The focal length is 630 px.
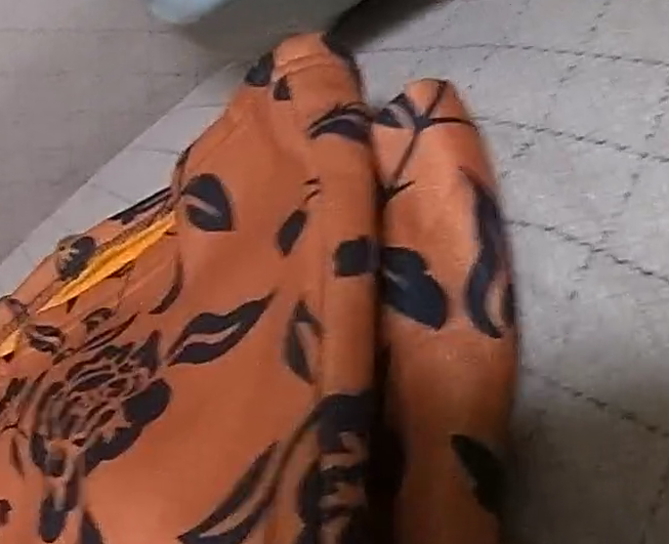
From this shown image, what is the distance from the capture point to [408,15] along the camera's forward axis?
26.2 cm

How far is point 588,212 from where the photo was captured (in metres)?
0.146

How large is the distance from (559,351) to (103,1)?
1.191 feet

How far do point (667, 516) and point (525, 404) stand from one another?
0.040 m

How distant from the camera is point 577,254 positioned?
14.1 centimetres

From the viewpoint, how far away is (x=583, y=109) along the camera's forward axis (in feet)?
0.550

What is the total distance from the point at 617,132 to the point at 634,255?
1.67 inches

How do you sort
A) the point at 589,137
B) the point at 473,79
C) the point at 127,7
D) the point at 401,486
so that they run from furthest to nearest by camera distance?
the point at 127,7 → the point at 473,79 → the point at 589,137 → the point at 401,486

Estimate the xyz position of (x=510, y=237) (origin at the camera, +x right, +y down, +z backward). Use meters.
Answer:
(0.044, -0.010, -0.155)

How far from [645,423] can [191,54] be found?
35.6 cm

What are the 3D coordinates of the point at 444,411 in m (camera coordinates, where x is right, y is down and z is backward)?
(0.021, 0.026, -0.117)

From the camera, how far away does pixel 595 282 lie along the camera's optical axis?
13.3 cm

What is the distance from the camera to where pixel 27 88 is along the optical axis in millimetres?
406

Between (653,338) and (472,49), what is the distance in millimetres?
139

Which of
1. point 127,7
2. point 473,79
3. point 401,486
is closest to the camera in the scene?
point 401,486

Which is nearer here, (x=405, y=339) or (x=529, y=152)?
(x=405, y=339)

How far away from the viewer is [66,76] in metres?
0.396

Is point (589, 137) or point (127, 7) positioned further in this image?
point (127, 7)

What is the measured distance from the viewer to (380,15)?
0.276 m

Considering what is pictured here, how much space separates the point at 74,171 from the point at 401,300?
1.262 feet

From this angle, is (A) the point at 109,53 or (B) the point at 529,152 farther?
(A) the point at 109,53

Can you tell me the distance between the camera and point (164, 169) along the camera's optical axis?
0.353 meters

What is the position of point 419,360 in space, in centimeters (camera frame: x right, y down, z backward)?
(1.7, 1.7, -12.4)
